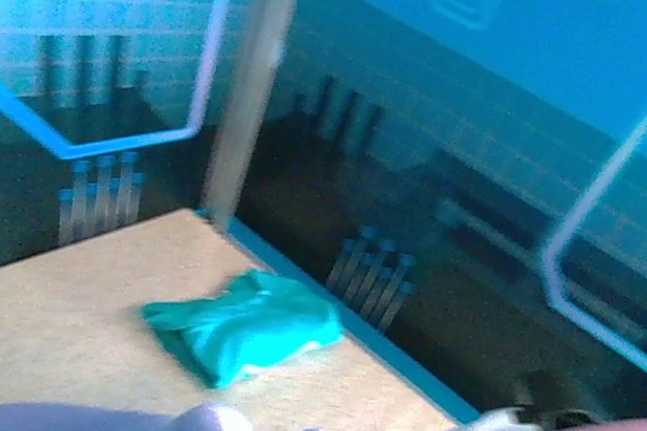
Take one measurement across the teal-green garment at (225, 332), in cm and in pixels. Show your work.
True size ≈ 22.6 cm
Endpoints: (169, 351), (326, 300)
Apparent size = √((326 − 169)² + (351 − 300)²) = 165 px
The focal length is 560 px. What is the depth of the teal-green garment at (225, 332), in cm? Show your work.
Distance = focal length × true size / apparent size = 560 × 22.6 / 165 = 76.7 cm
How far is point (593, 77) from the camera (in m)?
0.578
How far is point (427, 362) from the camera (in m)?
0.837
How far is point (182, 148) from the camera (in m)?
0.842
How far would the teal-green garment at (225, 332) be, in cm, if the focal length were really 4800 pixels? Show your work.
Distance = focal length × true size / apparent size = 4800 × 22.6 / 165 = 657.5 cm
